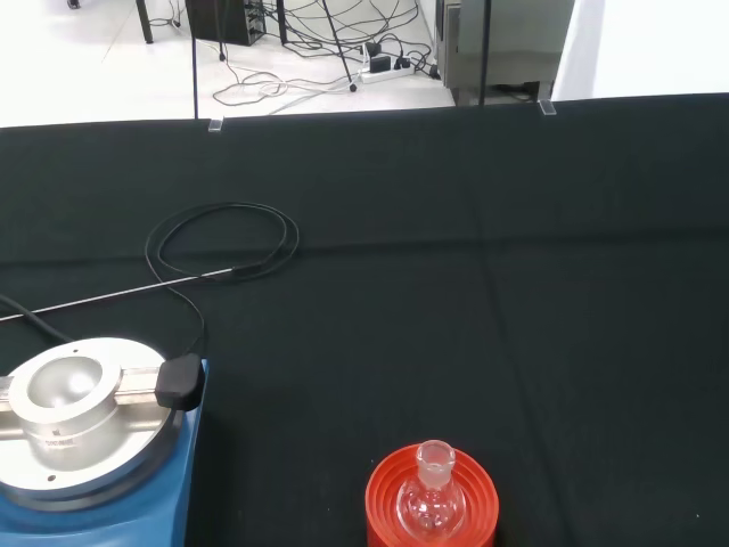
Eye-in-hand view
viewer distance to the round-bottom flask at [432, 492] (millimeters)	490
camera-to-black-clothed table at [512, 284] distance (millimeters)	745
line length the black-clothed table at [512, 284] to the point at [55, 525] (millimeters)	481
the point at [183, 32] distance from lens (millimeters)	3044
far object the point at [408, 398] vs the point at [87, 530]	point at [408, 398]
real distance the round-bottom flask at [432, 492] to the point at [181, 498] (millimeters)	180
